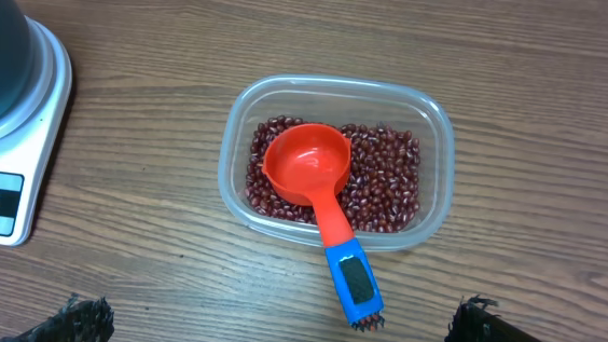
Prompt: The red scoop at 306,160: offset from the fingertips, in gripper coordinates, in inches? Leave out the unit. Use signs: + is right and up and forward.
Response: +0.7, -0.9, +7.7

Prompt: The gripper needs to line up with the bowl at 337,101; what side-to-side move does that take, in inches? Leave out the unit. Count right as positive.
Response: +1.6

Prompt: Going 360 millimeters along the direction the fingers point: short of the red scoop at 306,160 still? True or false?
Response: false

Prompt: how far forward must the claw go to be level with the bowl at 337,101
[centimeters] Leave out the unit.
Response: 20.1

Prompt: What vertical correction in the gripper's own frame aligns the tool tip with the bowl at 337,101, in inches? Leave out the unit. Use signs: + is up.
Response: +0.9

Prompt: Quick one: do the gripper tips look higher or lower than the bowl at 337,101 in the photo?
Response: lower

